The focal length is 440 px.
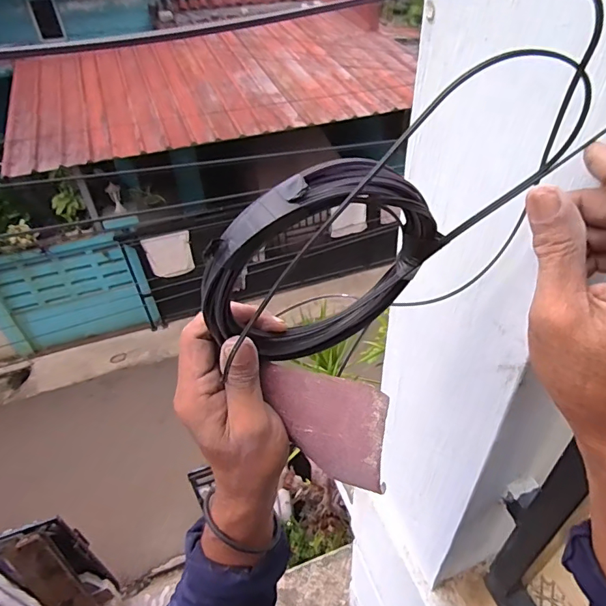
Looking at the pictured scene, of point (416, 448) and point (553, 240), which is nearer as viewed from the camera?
point (553, 240)

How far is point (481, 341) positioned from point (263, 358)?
197mm

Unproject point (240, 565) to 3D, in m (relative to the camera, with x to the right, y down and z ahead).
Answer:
(-0.048, 0.200, 0.335)

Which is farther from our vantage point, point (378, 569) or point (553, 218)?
point (378, 569)

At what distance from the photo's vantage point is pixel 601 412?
0.218 meters

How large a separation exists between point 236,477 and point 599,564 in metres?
0.232

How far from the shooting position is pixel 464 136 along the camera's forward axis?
333 mm

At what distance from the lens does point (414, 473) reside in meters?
0.626

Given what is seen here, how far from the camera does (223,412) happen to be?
11.42 inches

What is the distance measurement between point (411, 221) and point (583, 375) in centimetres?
12.8

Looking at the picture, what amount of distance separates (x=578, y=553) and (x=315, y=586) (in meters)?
1.378

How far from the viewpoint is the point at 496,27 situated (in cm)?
28.1

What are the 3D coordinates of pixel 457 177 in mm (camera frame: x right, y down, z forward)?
(125, -101, 355)

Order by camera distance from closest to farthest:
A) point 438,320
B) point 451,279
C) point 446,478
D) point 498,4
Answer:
1. point 498,4
2. point 451,279
3. point 438,320
4. point 446,478

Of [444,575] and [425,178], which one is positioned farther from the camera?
[444,575]

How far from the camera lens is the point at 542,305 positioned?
0.724ft

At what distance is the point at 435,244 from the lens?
298 millimetres

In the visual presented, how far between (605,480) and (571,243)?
130 mm

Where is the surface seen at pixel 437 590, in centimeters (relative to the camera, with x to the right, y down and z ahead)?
(20.3, 43.4, 66.5)

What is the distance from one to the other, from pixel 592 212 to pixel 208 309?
21.8cm

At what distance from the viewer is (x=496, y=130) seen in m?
0.301

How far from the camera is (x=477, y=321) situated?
0.383m

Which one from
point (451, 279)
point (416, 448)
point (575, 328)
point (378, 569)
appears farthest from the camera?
point (378, 569)
